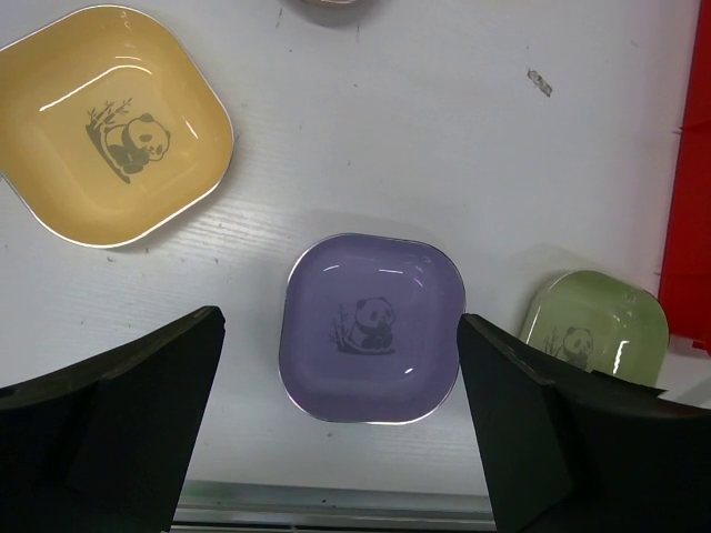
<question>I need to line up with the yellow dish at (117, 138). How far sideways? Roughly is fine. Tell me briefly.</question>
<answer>Around 7 inches left.</answer>
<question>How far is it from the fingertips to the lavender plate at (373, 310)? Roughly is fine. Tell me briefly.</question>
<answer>8 inches away.</answer>
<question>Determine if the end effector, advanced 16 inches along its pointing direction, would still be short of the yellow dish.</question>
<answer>Nope.</answer>
